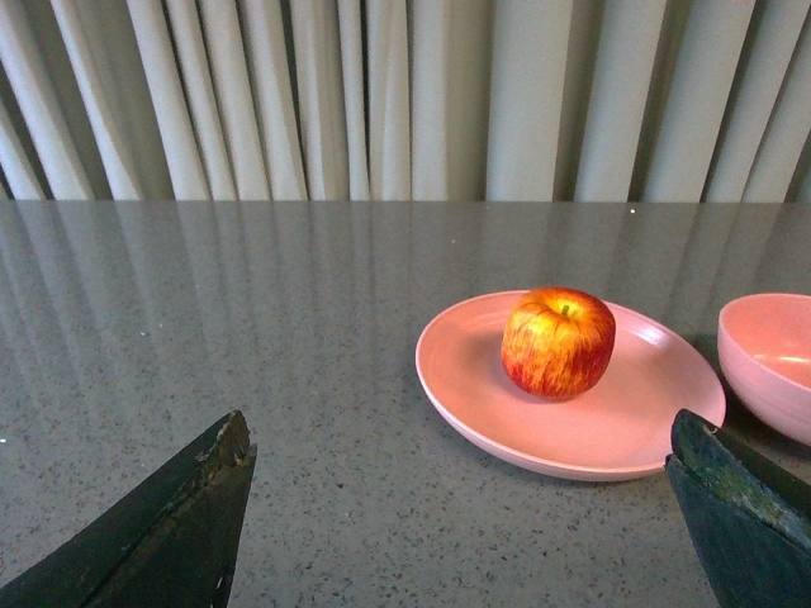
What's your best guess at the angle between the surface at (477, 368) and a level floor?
7 deg
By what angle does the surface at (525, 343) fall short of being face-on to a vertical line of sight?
76 deg
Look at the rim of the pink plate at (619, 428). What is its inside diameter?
186 mm
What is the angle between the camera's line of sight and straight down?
61 deg
